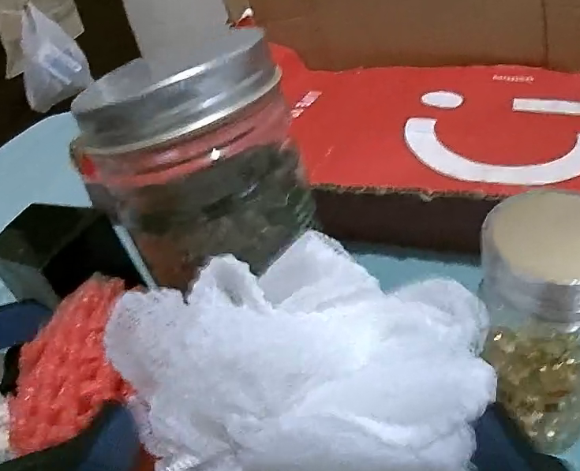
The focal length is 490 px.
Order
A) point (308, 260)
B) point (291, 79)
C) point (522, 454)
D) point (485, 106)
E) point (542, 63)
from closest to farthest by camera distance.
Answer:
point (522, 454) → point (308, 260) → point (485, 106) → point (542, 63) → point (291, 79)

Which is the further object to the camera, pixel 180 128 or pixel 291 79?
pixel 291 79

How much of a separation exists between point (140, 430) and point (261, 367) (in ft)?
0.129

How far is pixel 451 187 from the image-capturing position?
0.255 meters

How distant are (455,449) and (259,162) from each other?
8.1cm

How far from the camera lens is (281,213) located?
13.3 centimetres

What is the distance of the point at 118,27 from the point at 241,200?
1.733 metres

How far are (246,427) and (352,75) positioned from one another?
1.326ft

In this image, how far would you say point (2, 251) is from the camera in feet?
0.661

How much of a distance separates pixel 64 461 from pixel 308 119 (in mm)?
330

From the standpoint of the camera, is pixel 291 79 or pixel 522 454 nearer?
pixel 522 454

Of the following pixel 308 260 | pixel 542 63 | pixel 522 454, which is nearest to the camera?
pixel 522 454

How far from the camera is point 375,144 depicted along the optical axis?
31.2 centimetres

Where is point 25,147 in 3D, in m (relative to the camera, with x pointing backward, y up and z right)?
(-0.580, 0.124, -0.354)

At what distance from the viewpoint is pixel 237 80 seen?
0.359 feet

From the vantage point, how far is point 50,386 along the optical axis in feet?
0.431

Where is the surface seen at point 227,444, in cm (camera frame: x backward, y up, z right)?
(-9.0, -4.1, -1.3)

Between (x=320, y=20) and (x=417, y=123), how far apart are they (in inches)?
7.05

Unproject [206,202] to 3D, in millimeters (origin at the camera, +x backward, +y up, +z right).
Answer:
(-120, 8, -21)

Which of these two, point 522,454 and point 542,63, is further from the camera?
point 542,63

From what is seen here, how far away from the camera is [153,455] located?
10.6cm

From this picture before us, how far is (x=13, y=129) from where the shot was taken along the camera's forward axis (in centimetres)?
127.1

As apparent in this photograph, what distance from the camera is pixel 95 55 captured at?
4.925ft
